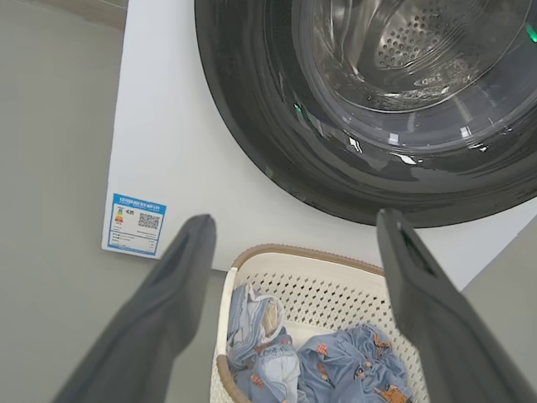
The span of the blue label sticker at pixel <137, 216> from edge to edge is 66 mm.
